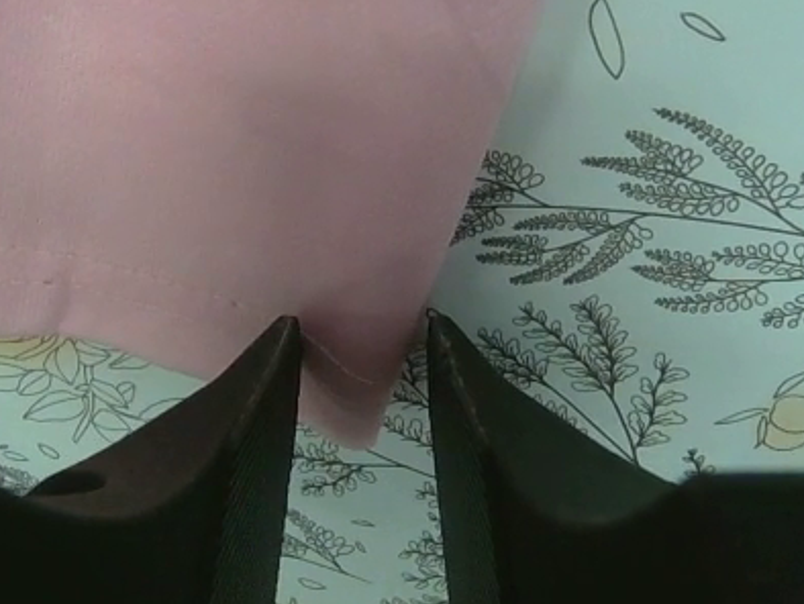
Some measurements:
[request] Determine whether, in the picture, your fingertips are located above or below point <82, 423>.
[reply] Above.
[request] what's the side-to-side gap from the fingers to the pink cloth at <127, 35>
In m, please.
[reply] 0.038 to the left
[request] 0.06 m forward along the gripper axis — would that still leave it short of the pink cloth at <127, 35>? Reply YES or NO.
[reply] NO.
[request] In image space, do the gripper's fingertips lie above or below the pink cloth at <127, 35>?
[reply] Below.
